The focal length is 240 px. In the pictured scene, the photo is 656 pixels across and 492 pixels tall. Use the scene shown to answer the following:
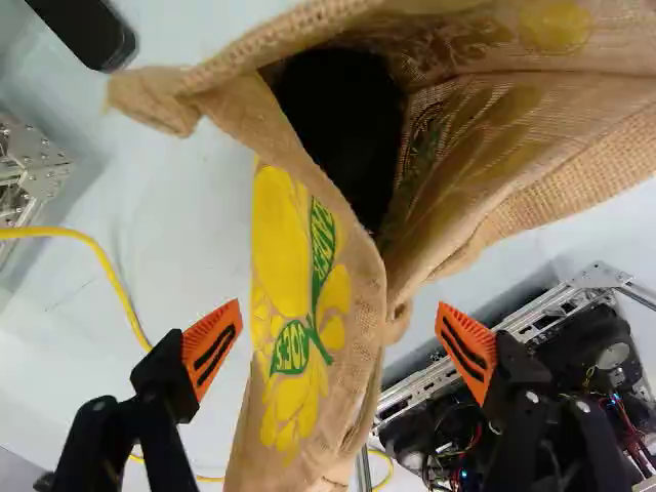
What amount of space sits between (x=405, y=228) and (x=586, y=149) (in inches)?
3.75

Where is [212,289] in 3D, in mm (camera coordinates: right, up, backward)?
(-224, -63, -443)

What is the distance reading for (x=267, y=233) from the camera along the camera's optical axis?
1.009 ft

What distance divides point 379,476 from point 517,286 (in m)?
0.717

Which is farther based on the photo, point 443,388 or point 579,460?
point 443,388

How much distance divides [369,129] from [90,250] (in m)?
0.489

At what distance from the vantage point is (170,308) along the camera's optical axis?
456 millimetres

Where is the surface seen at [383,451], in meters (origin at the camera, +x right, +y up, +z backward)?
(0.135, -0.556, -0.681)

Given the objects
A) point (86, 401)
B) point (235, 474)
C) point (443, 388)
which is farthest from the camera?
point (86, 401)

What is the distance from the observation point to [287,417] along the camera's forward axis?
261 mm

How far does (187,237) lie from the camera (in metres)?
0.400

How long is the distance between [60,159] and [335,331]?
460 mm

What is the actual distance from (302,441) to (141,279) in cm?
39.4

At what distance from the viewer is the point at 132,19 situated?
282 millimetres

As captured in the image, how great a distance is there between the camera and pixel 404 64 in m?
0.271

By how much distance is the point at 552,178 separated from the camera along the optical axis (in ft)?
0.332

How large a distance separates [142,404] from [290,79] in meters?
0.357

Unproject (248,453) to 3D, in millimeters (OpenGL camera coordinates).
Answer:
(-95, -216, -262)

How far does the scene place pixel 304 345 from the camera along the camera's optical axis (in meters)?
0.252

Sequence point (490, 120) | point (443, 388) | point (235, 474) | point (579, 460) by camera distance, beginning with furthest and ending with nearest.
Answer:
point (443, 388), point (235, 474), point (490, 120), point (579, 460)

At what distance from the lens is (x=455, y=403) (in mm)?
440

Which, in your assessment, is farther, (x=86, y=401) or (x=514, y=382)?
(x=86, y=401)

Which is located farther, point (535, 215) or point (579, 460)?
point (535, 215)
